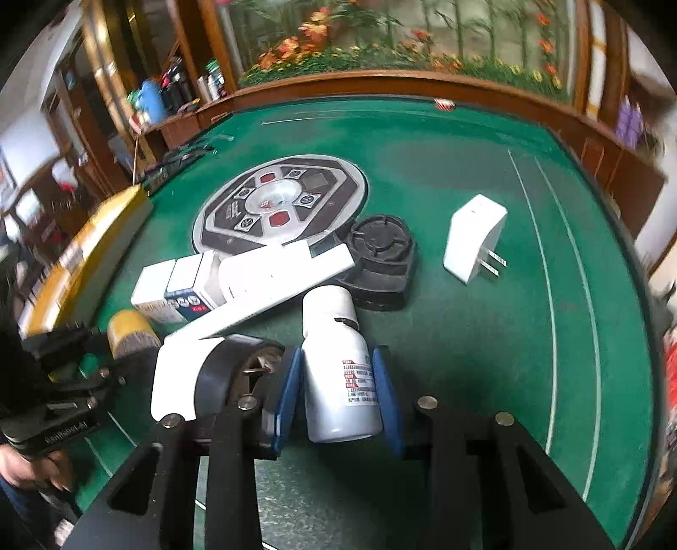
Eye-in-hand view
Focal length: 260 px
(1) If this photo were mirrored left-to-right, would the tape roll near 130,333 then appear to the right of the white bottle near 342,405?
Options: no | yes
Solution: yes
(2) If I tell someone standing where the camera is to look left of the tape roll to find the white bottle near 342,405, is that correct advice?
Options: yes | no
Solution: no
(3) Suppose scene points in front of the lens get negative z values. Which object's z is the maximum of the two, the tape roll or the white bottle near 342,405?
Options: the white bottle | the tape roll
Solution: the white bottle
(4) If you set aside whichever of the tape roll and the white bottle near 342,405 is farther from the camera, is the tape roll what remains?
Options: no | yes
Solution: no
